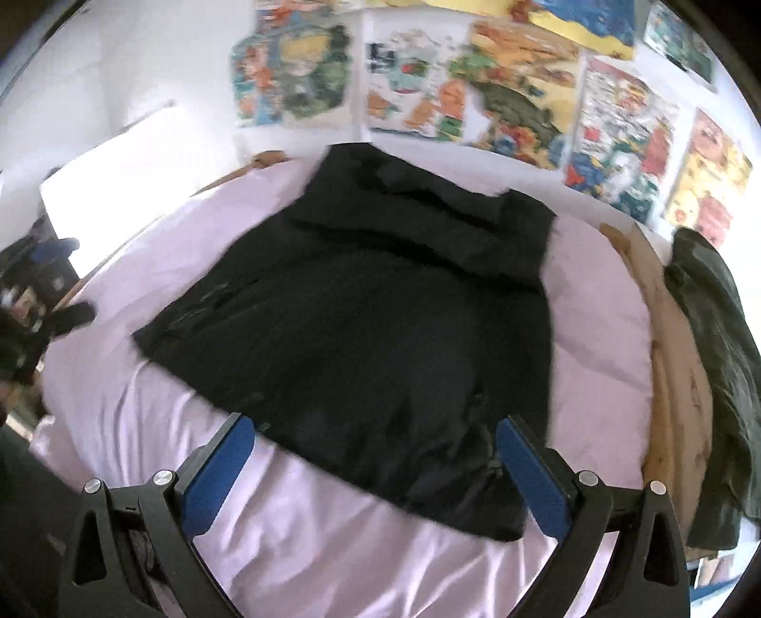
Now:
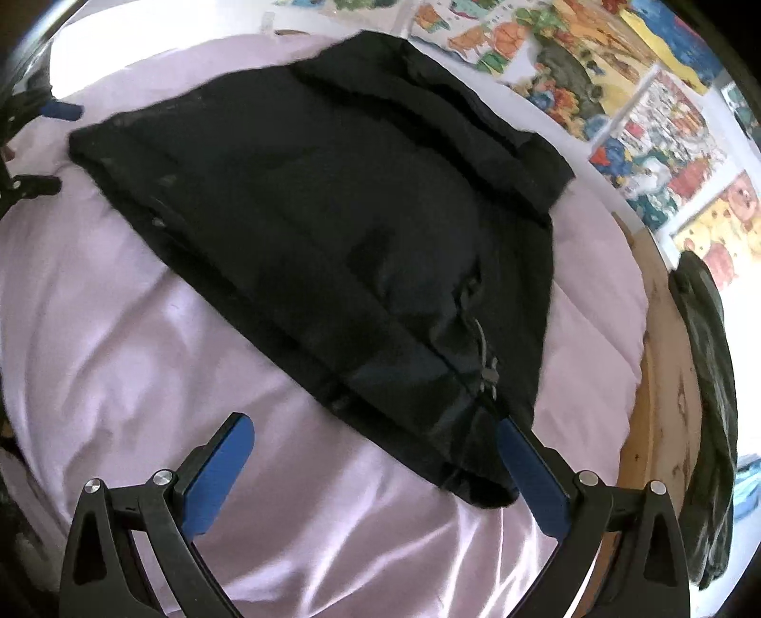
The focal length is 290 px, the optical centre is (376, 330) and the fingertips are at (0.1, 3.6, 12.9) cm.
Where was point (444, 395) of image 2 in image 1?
[463, 486]
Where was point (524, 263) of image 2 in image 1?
[521, 345]
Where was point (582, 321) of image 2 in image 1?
[581, 370]
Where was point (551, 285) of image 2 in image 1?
[551, 349]
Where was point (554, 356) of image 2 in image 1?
[559, 414]
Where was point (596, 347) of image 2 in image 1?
[597, 388]
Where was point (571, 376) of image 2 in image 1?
[575, 424]
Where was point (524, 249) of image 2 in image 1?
[520, 328]
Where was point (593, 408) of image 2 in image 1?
[602, 442]
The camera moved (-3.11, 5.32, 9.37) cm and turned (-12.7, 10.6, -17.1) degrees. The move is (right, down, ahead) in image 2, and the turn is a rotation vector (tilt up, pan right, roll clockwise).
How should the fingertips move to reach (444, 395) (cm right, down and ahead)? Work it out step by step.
In image 1: (463, 486)
Lens distortion: too large to triangulate
Depth ≈ 11.5 cm
Right of the camera ≈ 2.8 cm
Down from the camera ≈ 2.7 cm
From the fingertips = (right, down, depth) - fingertips = (2.8, 2.7, 11.5) - (0.1, 3.6, 12.9) = (2.7, -0.9, -1.4) cm
Between the fingers? maybe
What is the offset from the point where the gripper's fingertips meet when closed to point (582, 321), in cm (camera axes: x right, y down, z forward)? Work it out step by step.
In image 1: (581, 370)
Lens distortion: significant, but it mostly cancels in the depth
With the camera's turn undone = (581, 370) rotated by (12.7, -10.6, 17.1) degrees = (497, 350)
Disparity in x = 497 - 582 = -85 px
Pixels from centre = 497 - 376 = 121 px
Depth = (focal length × move right - pixels from centre × move ahead) / disparity = (290 × (-3.11) - 121 × 9.37) / (-85) = (-901.9 - 1133.77) / (-85) = -2035.67 / (-85) = 23.9 cm
Right of the camera ≈ 20.9 cm
Down from the camera ≈ -1.0 cm
From the fingertips = (right, down, depth) - fingertips = (20.9, -1.0, 23.9) - (0.1, 3.6, 12.9) = (20.8, -4.6, 11.0) cm
Between the fingers? no
